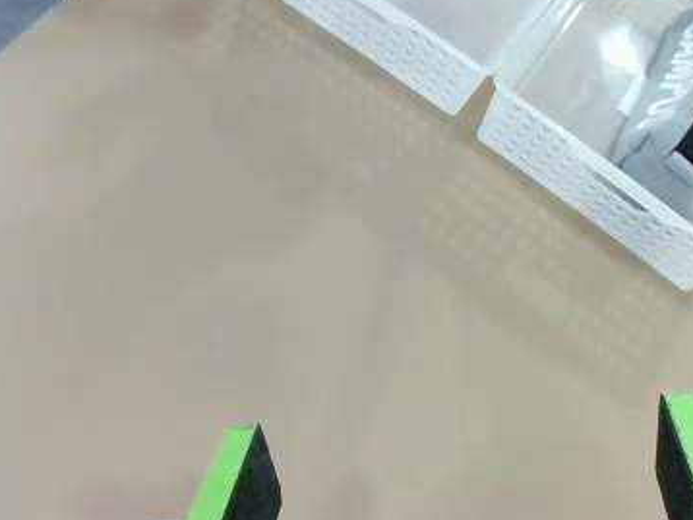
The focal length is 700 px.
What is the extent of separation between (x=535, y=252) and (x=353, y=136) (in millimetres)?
147

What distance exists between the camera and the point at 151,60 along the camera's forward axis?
0.471 meters

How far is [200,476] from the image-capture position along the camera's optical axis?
388mm

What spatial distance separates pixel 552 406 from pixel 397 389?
0.102 meters

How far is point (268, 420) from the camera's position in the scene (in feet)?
1.327

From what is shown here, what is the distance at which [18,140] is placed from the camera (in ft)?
1.435

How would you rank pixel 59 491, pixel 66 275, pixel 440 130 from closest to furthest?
pixel 59 491
pixel 66 275
pixel 440 130

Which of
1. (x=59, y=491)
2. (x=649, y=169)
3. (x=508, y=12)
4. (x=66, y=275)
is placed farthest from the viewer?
(x=508, y=12)

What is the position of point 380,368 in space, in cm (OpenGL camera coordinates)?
(2.0, -6.6, -42.5)

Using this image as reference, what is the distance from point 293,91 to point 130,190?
132 mm

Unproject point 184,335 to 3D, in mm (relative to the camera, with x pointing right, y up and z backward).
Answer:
(-97, -46, -414)

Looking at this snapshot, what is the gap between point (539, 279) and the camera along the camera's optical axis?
459 mm

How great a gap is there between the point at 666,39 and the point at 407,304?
0.336 metres

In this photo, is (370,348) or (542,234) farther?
(542,234)

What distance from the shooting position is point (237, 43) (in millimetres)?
486

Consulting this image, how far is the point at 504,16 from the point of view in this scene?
1.734ft

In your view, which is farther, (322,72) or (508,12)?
(508,12)

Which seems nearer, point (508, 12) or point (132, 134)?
point (132, 134)

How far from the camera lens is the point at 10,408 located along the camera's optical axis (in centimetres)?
38.2

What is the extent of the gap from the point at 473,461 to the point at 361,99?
0.256 metres

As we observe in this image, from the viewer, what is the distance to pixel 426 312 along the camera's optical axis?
44.1 cm

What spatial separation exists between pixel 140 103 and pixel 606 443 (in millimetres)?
386

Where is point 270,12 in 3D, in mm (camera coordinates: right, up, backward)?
(-59, 183, -499)
